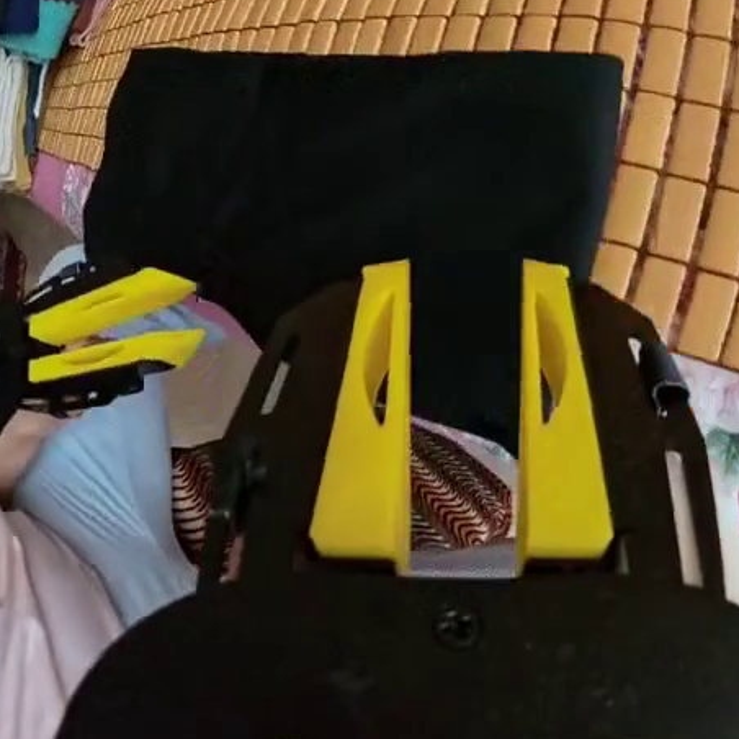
Can you tell me which is farther away, the surface at column 79, row 49 or the surface at column 154, row 561?

the surface at column 79, row 49

Which is further off, the surface at column 373, row 25 or the surface at column 242, row 25?

the surface at column 242, row 25

Tell me if the surface at column 125, row 249 is nearer to the camera than 100 centimetres. True or false?

true

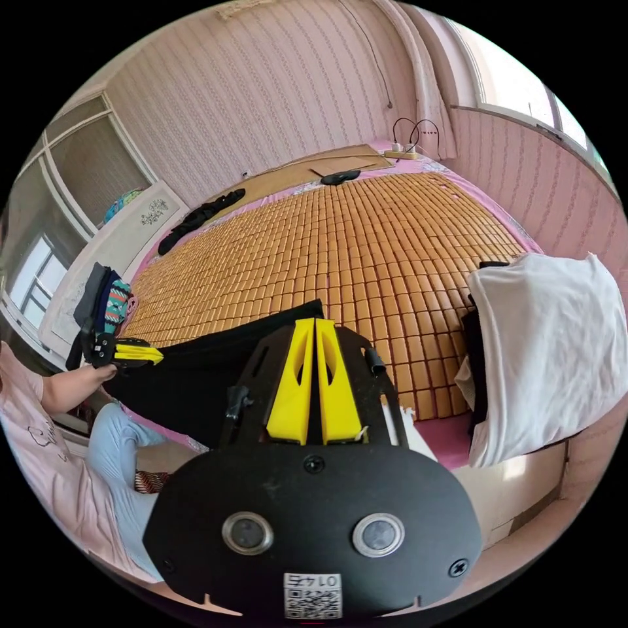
Can you tell me which is farther away, the surface at column 153, row 335 or the surface at column 186, row 414?

the surface at column 153, row 335

Which is further off, the surface at column 362, row 252 or the surface at column 235, row 464?

the surface at column 362, row 252

Tell me if the surface at column 305, row 303 is nearer to the camera than 79 centimetres. True or false?

true

